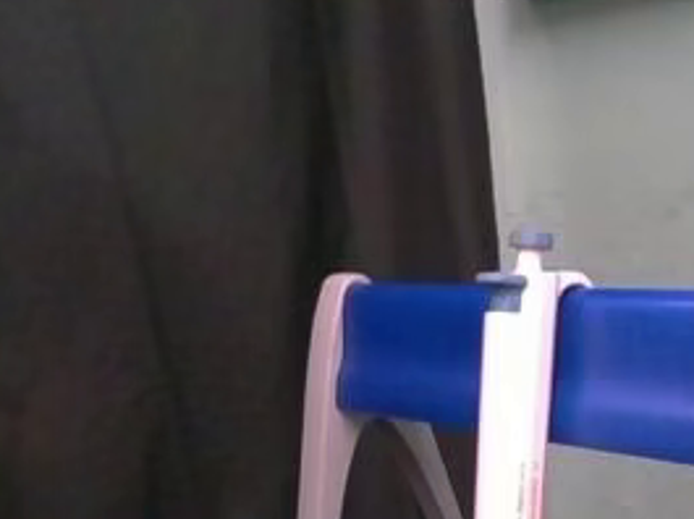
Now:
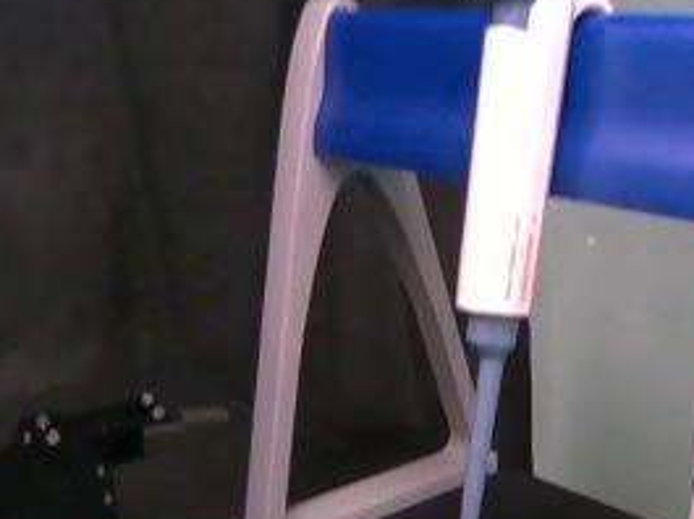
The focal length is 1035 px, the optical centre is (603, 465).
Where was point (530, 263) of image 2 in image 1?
[536, 503]
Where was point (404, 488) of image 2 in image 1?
out of view
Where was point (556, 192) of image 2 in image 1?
[554, 440]
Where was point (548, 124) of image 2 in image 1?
[544, 385]
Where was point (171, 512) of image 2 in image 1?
out of view
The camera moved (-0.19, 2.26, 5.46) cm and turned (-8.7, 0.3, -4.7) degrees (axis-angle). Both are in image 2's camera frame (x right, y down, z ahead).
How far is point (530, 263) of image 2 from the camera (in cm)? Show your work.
In image 1: (536, 503)
Lens distortion: small
With the camera's turn undone = (536, 503) rotated by (8.7, -0.3, 4.7) degrees = (534, 340)
Parallax in y = 340 − 263 = 77 px
Pixels from centre = 340 − 465 = -125 px
Depth = (focal length × move down − pixels from centre × move ahead) ÷ parallax = (1035 × 2.26 − (-125) × 5.46) ÷ 77 = (2339.1 − (-682.5)) ÷ 77 = 3021.6 ÷ 77 = 39.2 cm
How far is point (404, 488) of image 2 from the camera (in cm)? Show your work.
In image 1: out of view, so can't triangulate
Depth ≈ 61.8 cm
